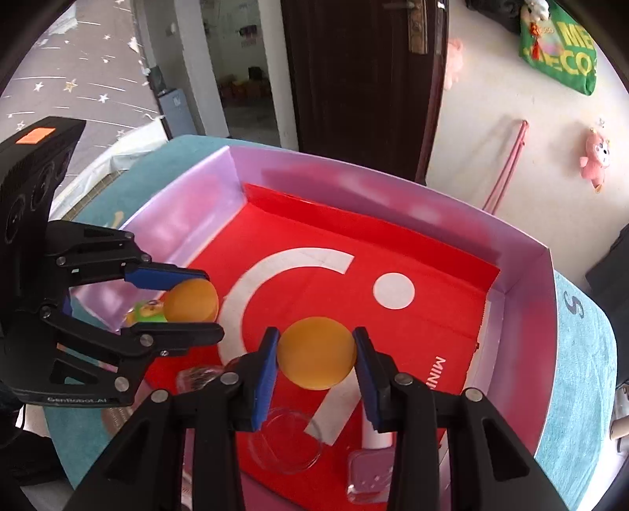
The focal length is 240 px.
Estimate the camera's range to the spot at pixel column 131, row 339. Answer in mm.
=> 87 mm
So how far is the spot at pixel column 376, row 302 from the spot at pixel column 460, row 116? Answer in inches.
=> 40.3 in
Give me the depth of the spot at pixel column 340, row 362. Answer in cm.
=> 10.1 cm
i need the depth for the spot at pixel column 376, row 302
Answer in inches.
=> 6.9 in
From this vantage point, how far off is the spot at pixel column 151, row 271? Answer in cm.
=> 12.6 cm
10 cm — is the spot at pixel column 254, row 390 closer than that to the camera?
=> Yes
